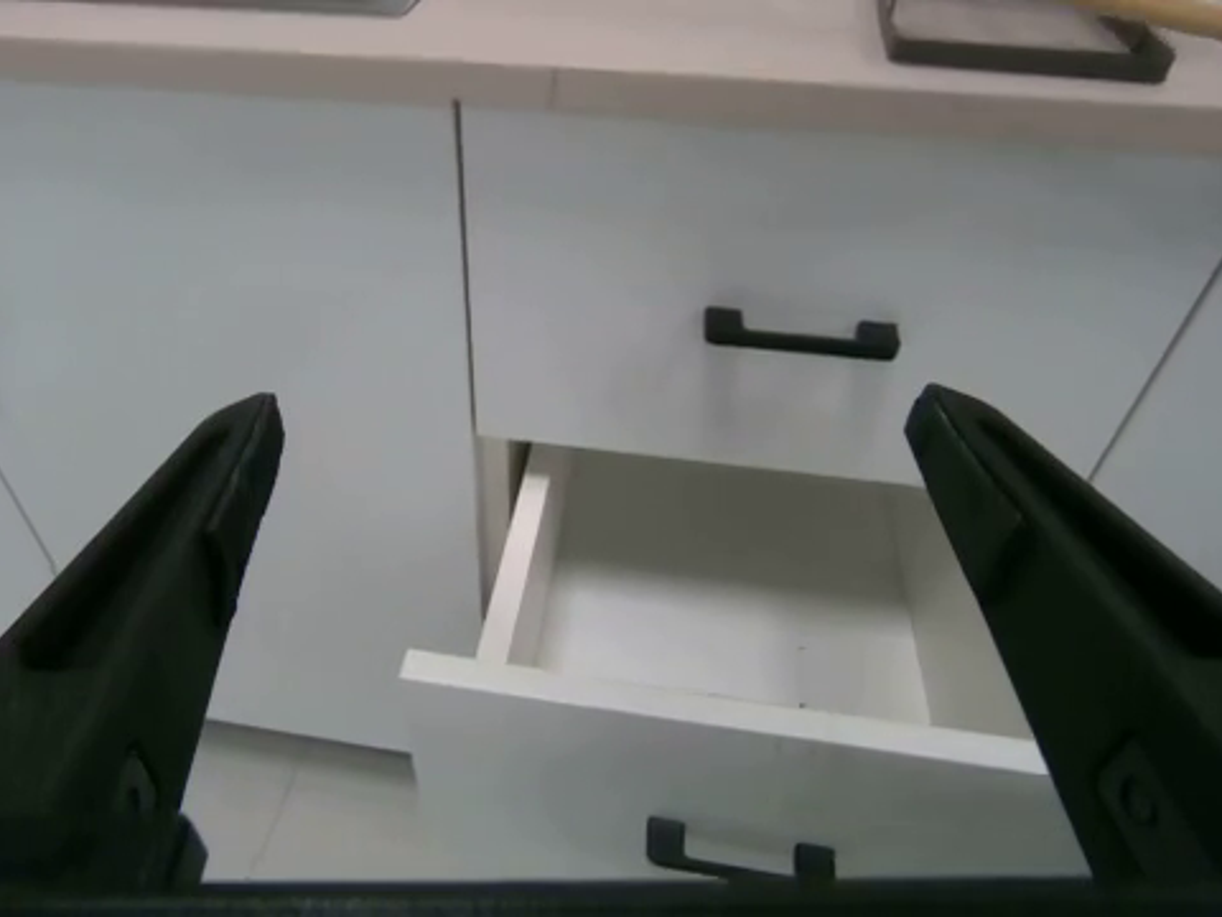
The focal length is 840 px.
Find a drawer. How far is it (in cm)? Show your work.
Location: (1034, 253)
Opposite edges: (471, 281), (1178, 328)
Span in the image = √((1178 - 471)² + (328 - 281)²) = 709 px
Actual span ≈ 36.6 cm
Depth = focal length · actual span / span in the image = 840 · 36.6 / 709 = 43.4 cm
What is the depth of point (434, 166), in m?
0.424
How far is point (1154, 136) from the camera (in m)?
0.353
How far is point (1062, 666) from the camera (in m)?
0.095
